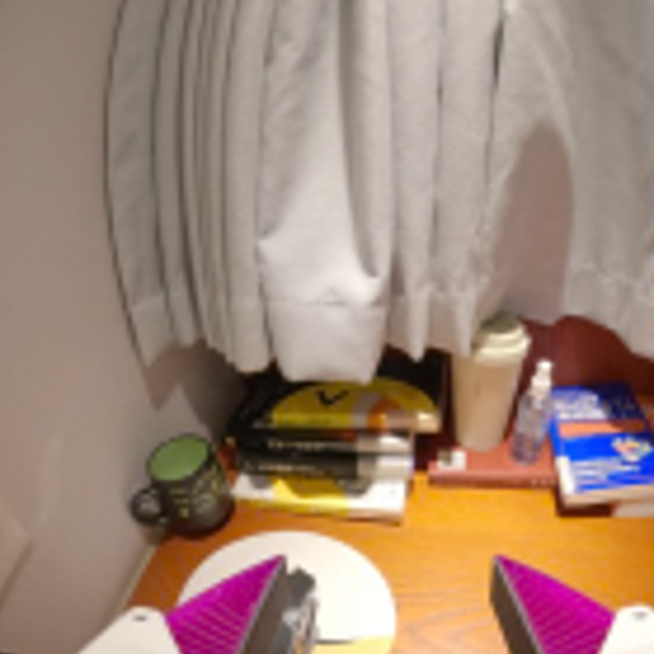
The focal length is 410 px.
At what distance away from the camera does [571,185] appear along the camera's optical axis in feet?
1.140

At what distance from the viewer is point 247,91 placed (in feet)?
0.987

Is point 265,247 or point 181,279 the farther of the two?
point 181,279

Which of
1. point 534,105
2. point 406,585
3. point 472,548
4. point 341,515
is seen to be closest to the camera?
point 534,105

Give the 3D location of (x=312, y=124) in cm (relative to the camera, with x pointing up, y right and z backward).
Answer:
(17.6, -1.7, -32.5)

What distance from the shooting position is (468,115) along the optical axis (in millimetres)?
294

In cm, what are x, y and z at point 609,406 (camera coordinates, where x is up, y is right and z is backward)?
(-9.6, 38.6, -46.3)

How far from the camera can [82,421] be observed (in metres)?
0.353

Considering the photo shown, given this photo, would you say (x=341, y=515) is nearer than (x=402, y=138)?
No

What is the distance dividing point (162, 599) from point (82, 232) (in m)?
0.395

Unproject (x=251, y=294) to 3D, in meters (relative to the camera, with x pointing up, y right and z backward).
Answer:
(0.030, -0.066, -0.357)

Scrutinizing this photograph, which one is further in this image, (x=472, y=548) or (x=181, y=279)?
(x=181, y=279)

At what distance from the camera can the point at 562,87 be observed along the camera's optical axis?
11.33 inches

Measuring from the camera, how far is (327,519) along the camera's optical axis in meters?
0.441

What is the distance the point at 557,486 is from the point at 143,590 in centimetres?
52.2

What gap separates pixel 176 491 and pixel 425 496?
29.1 cm

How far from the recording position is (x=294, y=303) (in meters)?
0.348

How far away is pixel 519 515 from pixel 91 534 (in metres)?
0.479

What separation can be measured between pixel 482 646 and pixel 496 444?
26.5 centimetres

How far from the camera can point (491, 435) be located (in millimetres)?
465

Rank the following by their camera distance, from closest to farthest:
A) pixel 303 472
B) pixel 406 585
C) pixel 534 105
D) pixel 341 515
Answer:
pixel 534 105 < pixel 406 585 < pixel 341 515 < pixel 303 472

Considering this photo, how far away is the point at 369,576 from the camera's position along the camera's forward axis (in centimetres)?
35.8

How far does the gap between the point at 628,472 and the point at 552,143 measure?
0.366 metres
